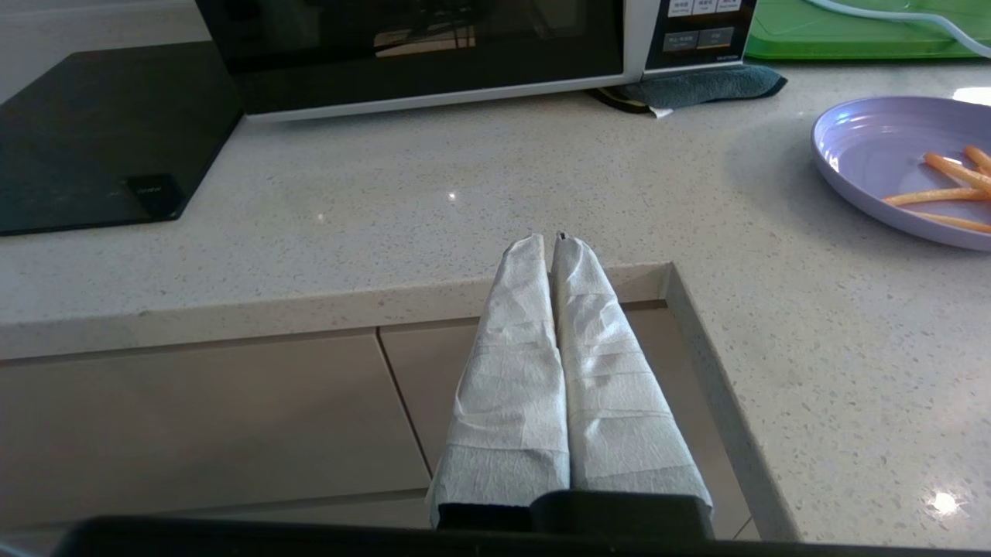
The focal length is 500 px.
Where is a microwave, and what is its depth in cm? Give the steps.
Location: (325, 56)
Endpoints: (223, 60), (741, 60)
Size in pixels = 741 − 223 = 518 px
True size ≈ 47.4 cm
Distance = focal length × true size / size in pixels = 500 × 47.4 / 518 = 45.8 cm
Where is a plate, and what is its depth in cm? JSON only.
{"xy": [876, 134], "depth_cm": 41.7}
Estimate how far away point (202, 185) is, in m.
0.444
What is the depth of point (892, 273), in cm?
31.6
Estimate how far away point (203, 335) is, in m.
0.345
